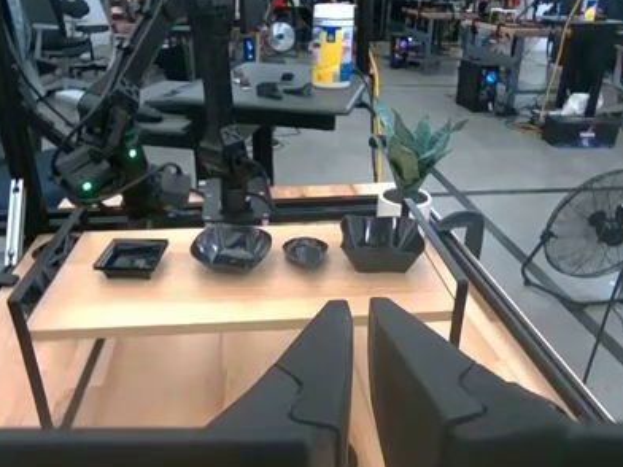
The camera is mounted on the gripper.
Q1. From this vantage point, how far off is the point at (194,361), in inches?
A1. 25.3 in

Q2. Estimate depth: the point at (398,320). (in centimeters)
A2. 9.3 cm

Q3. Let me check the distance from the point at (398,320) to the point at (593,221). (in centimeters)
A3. 238.2 cm

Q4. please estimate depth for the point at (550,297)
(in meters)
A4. 2.295 m

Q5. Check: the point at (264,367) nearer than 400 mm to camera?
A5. No

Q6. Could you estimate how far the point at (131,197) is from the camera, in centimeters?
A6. 80.2 cm

